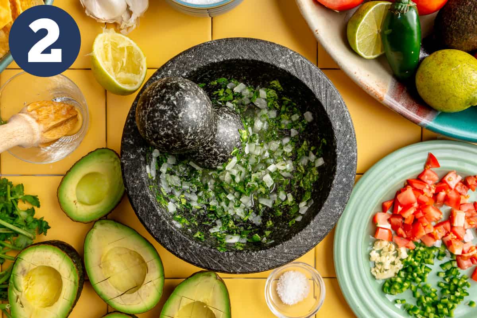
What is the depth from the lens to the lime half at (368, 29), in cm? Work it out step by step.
Edge pixels: (369, 1), (369, 59)
Real span parallel to the image plane ≈ 5.3 cm
Apparent span = 59 − 1 = 58 px
Focal length ≈ 670 px
Depth = focal length × real span ÷ apparent span = 670 × 5.3 ÷ 58 = 61.2 cm
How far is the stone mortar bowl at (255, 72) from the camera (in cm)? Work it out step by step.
Edge pixels: (120, 154), (356, 154)
Real span parallel to the image plane ≈ 19.6 cm
Apparent span = 356 − 120 = 236 px
Depth = focal length × real span ÷ apparent span = 670 × 19.6 ÷ 236 = 55.6 cm
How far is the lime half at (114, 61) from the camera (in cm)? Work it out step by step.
Edge pixels: (113, 29), (113, 93)
Real span parallel to the image plane ≈ 6.0 cm
Apparent span = 93 − 29 = 64 px
Depth = focal length × real span ÷ apparent span = 670 × 6.0 ÷ 64 = 62.8 cm
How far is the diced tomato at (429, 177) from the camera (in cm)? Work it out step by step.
Edge pixels: (421, 171), (436, 182)
Real span parallel to the image plane ≈ 1.8 cm
Apparent span = √((436 − 421)² + (182 − 171)²) = 19 px
Depth = focal length × real span ÷ apparent span = 670 × 1.8 ÷ 19 = 63.5 cm
